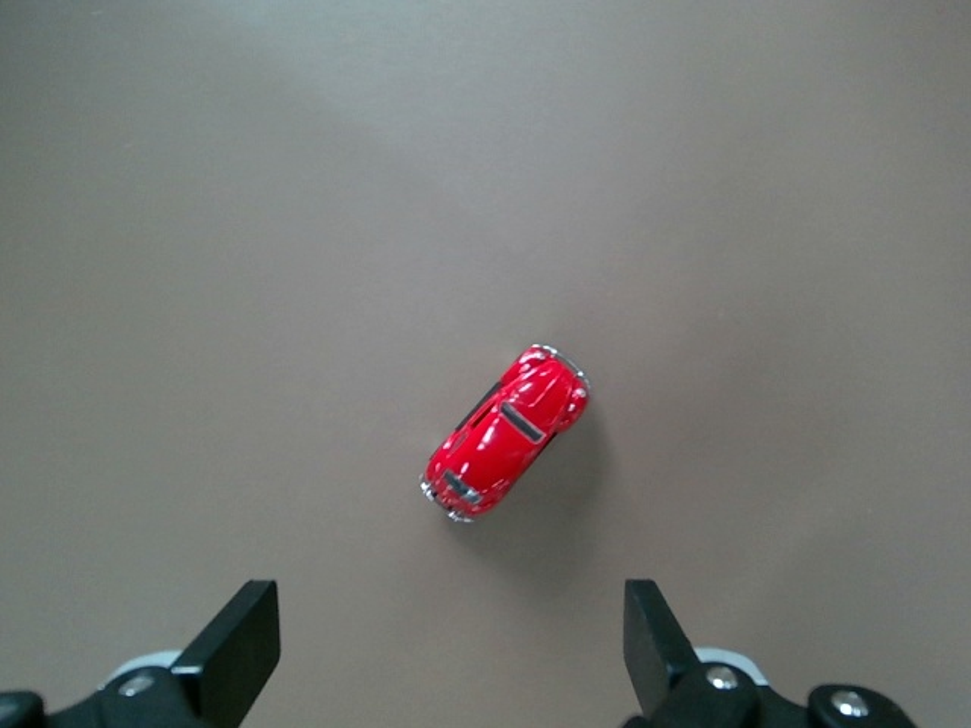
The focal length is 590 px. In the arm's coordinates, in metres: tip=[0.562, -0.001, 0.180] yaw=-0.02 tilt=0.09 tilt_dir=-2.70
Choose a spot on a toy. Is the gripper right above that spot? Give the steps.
Toy: at (505, 433)
Where the gripper would land: (490, 463)
Gap right in the picture ≈ 0.008 m
Gap up in the picture ≈ 0.015 m
Picture right, in the arm's axes = (cos(yaw), sin(yaw)) = (cos(-0.02), sin(-0.02)) = (1.000, -0.020)
Picture up, in the arm's axes = (-sin(yaw), cos(yaw)) = (0.020, 1.000)
Move = gap right × picture right + gap up × picture up = 0.008 × (1.000, -0.020) + 0.015 × (0.020, 1.000) = (0.008, 0.015) m
New position = tip + move = (0.562, -0.001) + (0.008, 0.015) = (0.570, 0.014) m
Length of the move = √(0.008² + 0.015²) = 0.017 m
Lined up (within 0.02 m)? 0.017 < 0.02, so yes
